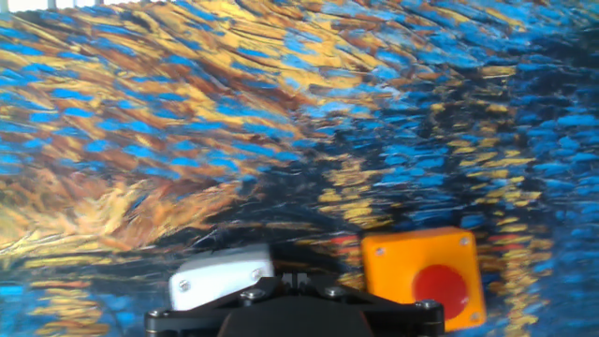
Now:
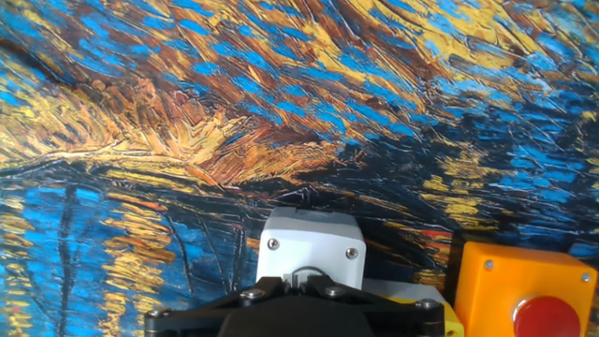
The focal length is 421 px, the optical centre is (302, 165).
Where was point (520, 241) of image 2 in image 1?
[416, 227]
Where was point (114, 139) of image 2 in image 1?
[26, 231]
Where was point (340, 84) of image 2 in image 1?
[222, 131]
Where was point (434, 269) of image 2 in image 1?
[350, 272]
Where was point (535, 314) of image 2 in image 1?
[425, 282]
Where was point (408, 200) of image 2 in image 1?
[309, 217]
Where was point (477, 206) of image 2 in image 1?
[370, 206]
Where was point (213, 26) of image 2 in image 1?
[96, 107]
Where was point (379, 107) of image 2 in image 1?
[262, 142]
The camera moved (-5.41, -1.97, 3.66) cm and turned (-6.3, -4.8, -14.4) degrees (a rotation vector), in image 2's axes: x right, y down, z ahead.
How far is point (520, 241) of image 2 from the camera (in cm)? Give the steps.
Same point in image 1: (416, 227)
Lens distortion: small
Without the rotation = (416, 227) rotated by (6.3, 4.8, 14.4) degrees = (439, 213)
Disparity in x = 439 − 520 = -81 px
Pixels from centre = 439 − 302 = 137 px
Depth = (focal length × move right − pixels from centre × move ahead) / disparity = (421 × (-5.41) − 137 × 3.66) / (-81) = (-2277.61 − 501.42) / (-81) = -2779.03 / (-81) = 34.3 cm
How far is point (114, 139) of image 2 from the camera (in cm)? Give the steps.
Same point in image 1: (26, 231)
Lens distortion: small
Without the rotation = (26, 231) rotated by (6.3, 4.8, 14.4) degrees = (73, 120)
Disparity in x = 73 − 114 = -41 px
Pixels from centre = 73 − 302 = -229 px
Depth = (focal length × move right − pixels from centre × move ahead) / disparity = (421 × (-5.41) − (-229) × 3.66) / (-41) = (-2277.61 − (-838.14)) / (-41) = -1439.47 / (-41) = 35.1 cm
